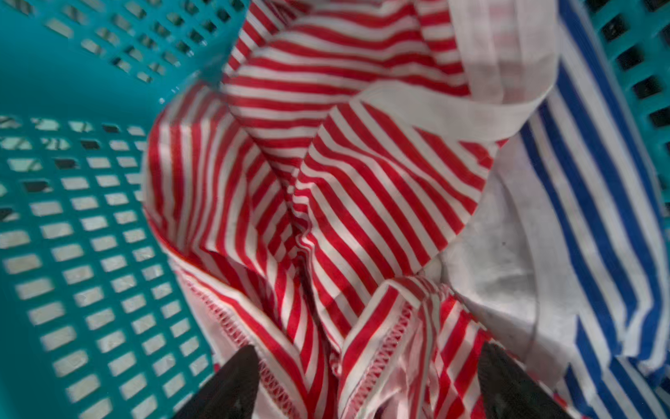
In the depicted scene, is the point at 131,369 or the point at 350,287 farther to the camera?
the point at 131,369

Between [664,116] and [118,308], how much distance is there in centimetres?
23.1

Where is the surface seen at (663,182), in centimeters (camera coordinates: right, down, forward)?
(11.6, -0.9, 8.4)

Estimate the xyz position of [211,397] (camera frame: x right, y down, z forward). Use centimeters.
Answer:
(-3.1, 4.4, 7.6)

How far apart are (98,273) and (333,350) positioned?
0.12m

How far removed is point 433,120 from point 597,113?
5.4 centimetres

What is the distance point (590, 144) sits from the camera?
86 mm

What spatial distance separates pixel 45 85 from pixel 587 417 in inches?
11.09

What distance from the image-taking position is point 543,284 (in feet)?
0.32

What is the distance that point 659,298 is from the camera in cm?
8.4

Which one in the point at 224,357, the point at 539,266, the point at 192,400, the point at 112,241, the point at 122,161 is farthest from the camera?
the point at 122,161

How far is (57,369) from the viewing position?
0.12 meters

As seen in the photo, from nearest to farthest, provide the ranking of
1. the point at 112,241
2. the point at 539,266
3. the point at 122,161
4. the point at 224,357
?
the point at 539,266, the point at 224,357, the point at 112,241, the point at 122,161

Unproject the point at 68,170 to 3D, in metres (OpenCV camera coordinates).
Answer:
(-0.131, -0.018, 0.154)

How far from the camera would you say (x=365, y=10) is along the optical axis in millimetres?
114

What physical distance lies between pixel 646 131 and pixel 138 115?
25.7cm

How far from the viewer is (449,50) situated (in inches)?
3.99

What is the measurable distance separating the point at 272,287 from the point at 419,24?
12.2cm

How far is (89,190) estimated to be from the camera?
0.517ft

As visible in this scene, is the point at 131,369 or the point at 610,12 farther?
the point at 131,369

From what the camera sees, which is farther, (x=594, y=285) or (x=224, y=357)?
(x=224, y=357)

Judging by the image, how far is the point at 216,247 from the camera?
0.13 meters

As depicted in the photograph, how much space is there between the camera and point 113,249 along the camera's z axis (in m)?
0.15
